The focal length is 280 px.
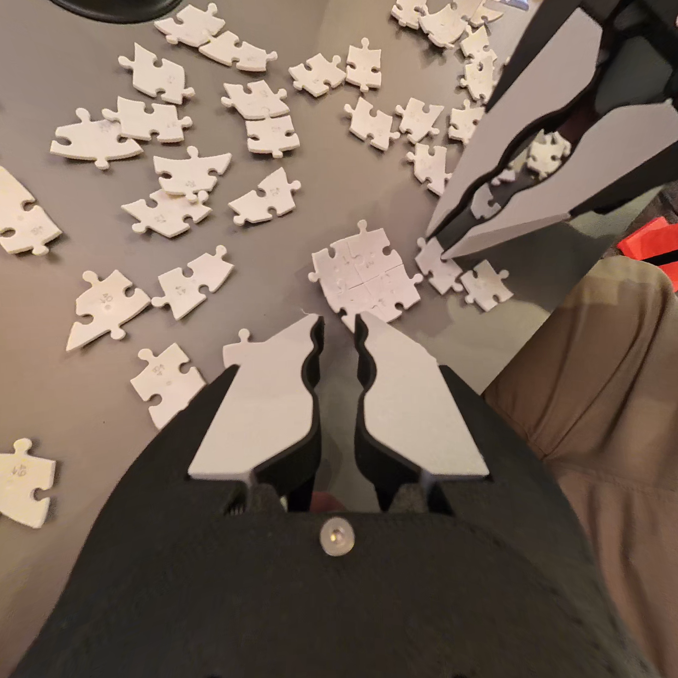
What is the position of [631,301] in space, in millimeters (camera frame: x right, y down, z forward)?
(266, -34, 258)

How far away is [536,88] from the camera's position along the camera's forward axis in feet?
0.413

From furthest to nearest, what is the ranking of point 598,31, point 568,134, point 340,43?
point 340,43 > point 568,134 > point 598,31

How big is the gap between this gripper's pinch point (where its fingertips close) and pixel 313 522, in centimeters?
10.2

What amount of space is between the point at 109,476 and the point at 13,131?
182mm

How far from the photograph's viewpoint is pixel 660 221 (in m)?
1.217

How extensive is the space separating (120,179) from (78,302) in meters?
0.071

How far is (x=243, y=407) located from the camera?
3.09 inches

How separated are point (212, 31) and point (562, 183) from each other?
0.730 ft

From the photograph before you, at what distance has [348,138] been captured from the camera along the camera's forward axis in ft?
0.619

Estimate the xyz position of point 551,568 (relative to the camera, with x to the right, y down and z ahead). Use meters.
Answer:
(0.036, 0.039, 0.048)

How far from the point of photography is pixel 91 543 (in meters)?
0.052

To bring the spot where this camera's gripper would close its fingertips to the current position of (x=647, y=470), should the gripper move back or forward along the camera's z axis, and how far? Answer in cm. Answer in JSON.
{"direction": "forward", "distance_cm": 6.6}

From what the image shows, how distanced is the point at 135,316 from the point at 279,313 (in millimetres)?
71

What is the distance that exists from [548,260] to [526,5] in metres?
0.242

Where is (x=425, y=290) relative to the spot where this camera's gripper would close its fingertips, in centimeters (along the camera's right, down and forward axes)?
(5.5, -2.1, 3.7)

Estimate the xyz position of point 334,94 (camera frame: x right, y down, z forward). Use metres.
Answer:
(-0.003, -0.166, 0.193)

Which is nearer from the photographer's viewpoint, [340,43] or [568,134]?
[568,134]

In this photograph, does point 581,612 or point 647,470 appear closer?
point 581,612

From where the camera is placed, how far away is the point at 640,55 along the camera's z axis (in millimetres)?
117

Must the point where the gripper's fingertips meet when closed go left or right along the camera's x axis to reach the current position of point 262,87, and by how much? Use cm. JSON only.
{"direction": "left", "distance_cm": 4.8}

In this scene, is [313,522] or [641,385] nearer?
[313,522]

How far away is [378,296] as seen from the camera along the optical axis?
0.554 ft

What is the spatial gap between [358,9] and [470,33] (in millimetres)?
90

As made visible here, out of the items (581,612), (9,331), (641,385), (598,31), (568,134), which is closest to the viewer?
(581,612)

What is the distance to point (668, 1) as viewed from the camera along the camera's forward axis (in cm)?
9.8

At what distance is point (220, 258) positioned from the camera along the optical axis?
154 mm
